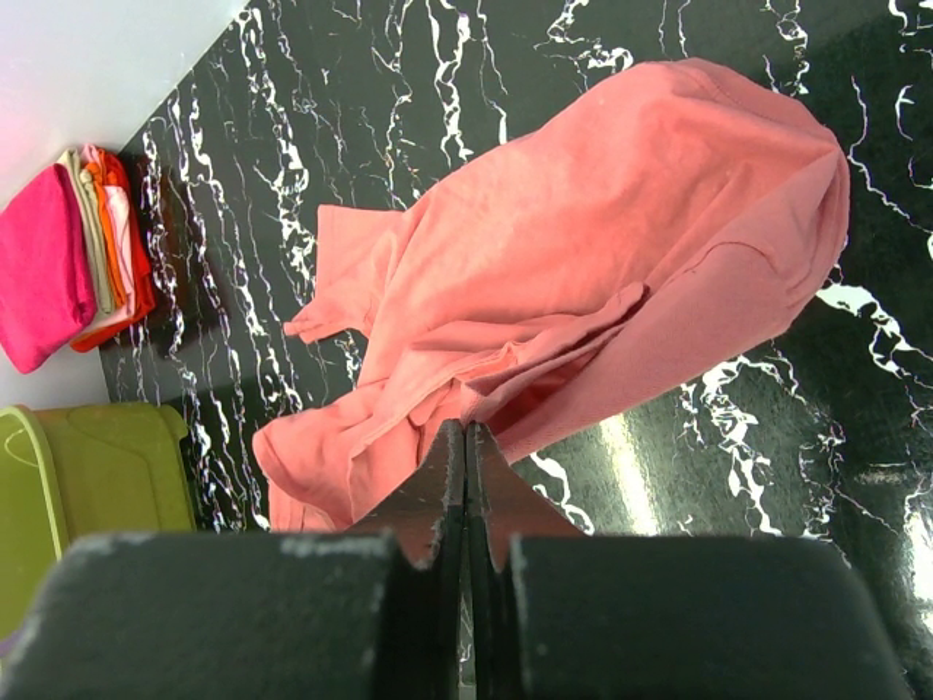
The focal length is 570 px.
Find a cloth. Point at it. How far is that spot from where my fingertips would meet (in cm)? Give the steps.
Where the fingertips would meet: at (465, 430), depth ≈ 14.9 cm
Cloth: at (47, 288), depth ≈ 68.7 cm
Forward = object depth − fingertip depth = 68.7 − 14.9 = 53.8 cm
Right of the fingertips ≈ -51.6 cm
Down from the fingertips ≈ -10.3 cm
Distance = √(forward² + right² + down²) = √(53.8² + (-51.6)² + (-10.3)²) = 75.3 cm
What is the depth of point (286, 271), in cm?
59.1
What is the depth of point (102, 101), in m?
0.67
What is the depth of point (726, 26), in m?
0.34
